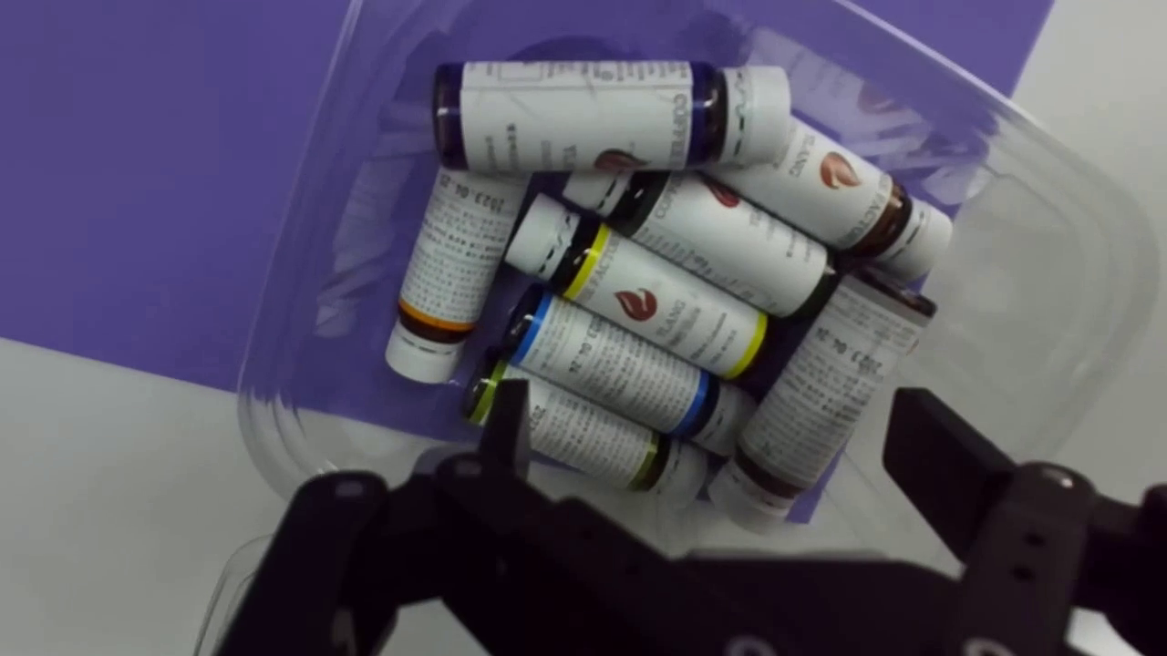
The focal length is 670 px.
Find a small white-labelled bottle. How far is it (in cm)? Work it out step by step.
Location: (645, 463)
Edge pixels: (471, 381), (699, 489)
Size in pixels = sqrt((699 - 471)**2 + (489 - 381)**2) = 252 px
Physical size ~ 7.7 cm
Depth = focal length * physical size / size in pixels = 670 * 7.7 / 252 = 20.5 cm
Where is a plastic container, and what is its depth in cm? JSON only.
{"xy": [1039, 285], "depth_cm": 20.8}
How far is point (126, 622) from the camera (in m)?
0.253
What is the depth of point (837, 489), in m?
0.234
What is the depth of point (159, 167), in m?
0.191
